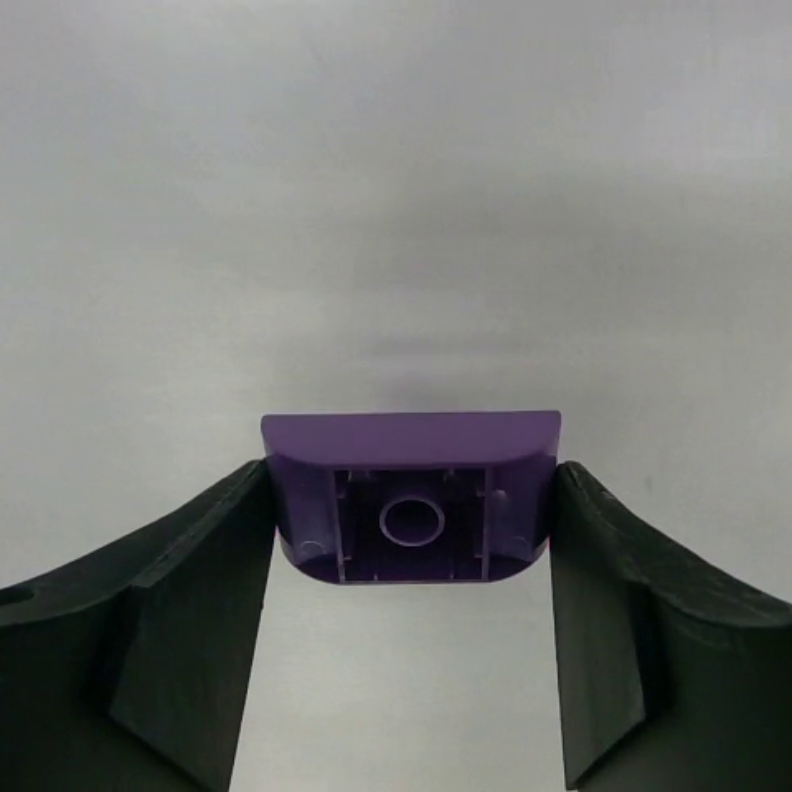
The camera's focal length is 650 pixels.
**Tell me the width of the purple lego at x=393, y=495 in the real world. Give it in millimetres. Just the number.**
35

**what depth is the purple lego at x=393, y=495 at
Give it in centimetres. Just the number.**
12.9

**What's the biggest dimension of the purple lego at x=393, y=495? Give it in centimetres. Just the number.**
5.4

